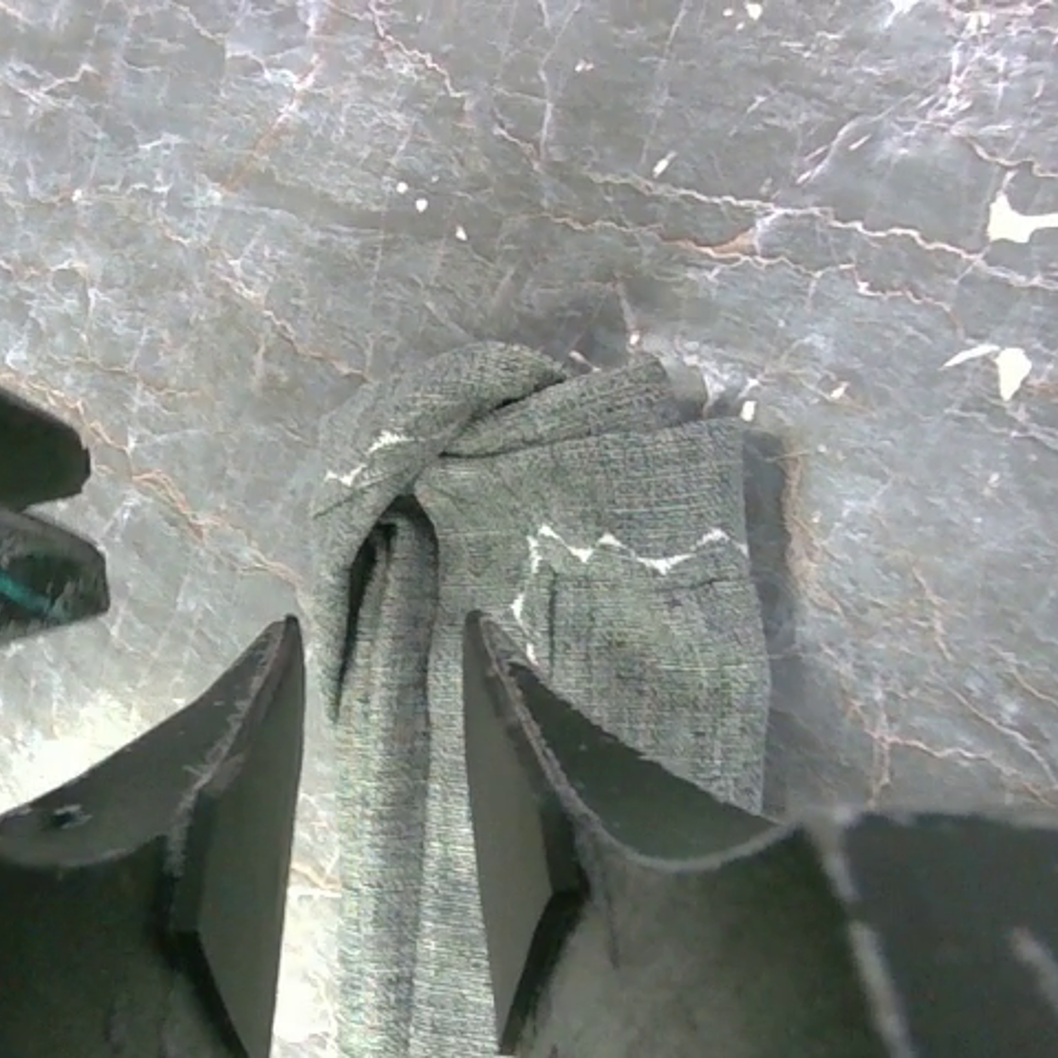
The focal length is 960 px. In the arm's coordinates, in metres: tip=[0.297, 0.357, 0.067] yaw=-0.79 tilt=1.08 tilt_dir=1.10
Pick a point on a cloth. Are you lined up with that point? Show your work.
Cloth: pixel (530, 490)
Spot straight below the gripper: (527, 636)
Error right in the image ≈ 0.009 m
Error up in the image ≈ 0.028 m
Image right, in the arm's axes = (cos(yaw), sin(yaw)) = (cos(-0.79), sin(-0.79)) = (0.704, -0.710)
Image up, in the arm's axes = (-sin(yaw), cos(yaw)) = (0.710, 0.704)
Move = error right × image right + error up × image up = 0.009 × (0.704, -0.710) + 0.028 × (0.710, 0.704) = (0.026, 0.013) m
Target = tip + move = (0.297, 0.357) + (0.026, 0.013) = (0.323, 0.370) m
Distance to move = √(0.026² + 0.013²) = 0.029 m
Lined up (within 0.02 m)? 0.029 ≥ 0.02, so no
